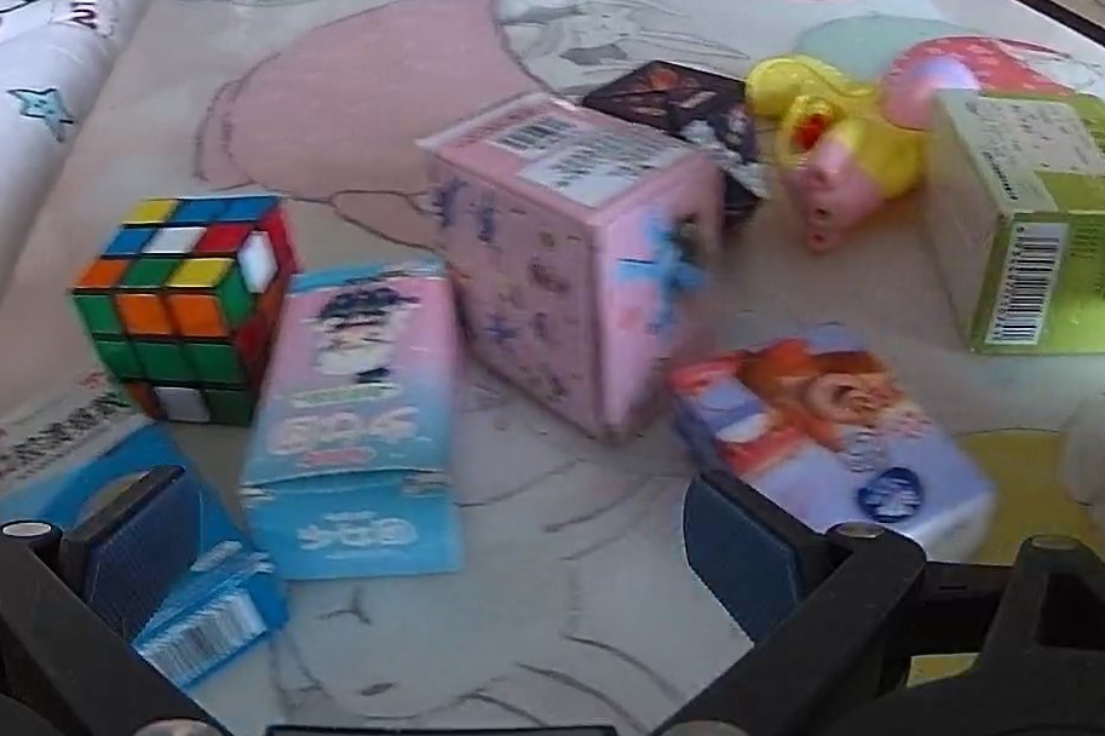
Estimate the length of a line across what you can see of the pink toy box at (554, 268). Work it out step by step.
Physical size ≈ 6.6 cm
Opposite edges: (457, 285), (718, 242)
Size in pixels = √((718 - 457)² + (285 - 242)²) = 265 px
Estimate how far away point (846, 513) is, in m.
0.154
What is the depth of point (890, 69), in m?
0.373
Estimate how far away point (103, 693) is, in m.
0.065
